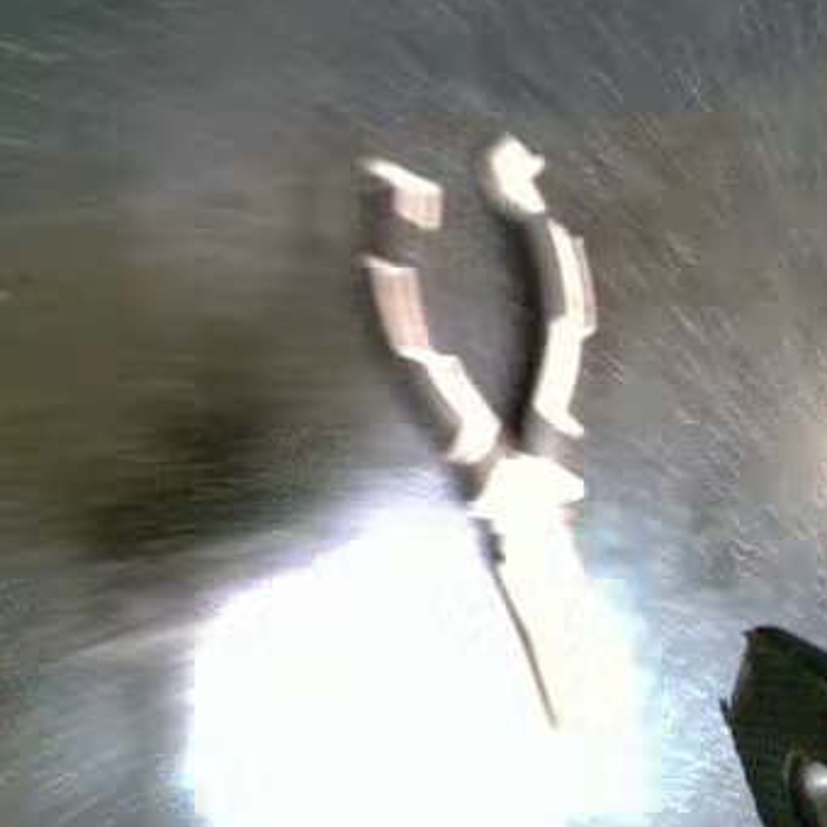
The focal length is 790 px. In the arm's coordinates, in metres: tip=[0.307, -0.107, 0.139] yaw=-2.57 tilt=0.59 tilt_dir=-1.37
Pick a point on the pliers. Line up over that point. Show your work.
Pliers: at (494, 431)
Spot straight below the gripper: (256, 561)
Error right in the picture ≈ 0.068 m
Error up in the picture ≈ 0.037 m
Picture right, in the arm's axes = (cos(yaw), sin(yaw)) = (cos(-2.57), sin(-2.57)) = (-0.841, -0.541)
Picture up, in the arm's axes = (-sin(yaw), cos(yaw)) = (0.541, -0.841)
Move = error right · picture right + error up · picture up = 0.068 · (-0.841, -0.541) + 0.037 · (0.541, -0.841) = (-0.037, -0.068) m
Goal = tip + move = (0.307, -0.107) + (-0.037, -0.068) = (0.270, -0.175) m
Length of the move = √((-0.037)² + (-0.068)²) = 0.077 m
Already lined up (within 0.02 m)? 0.077 ≥ 0.02, so no
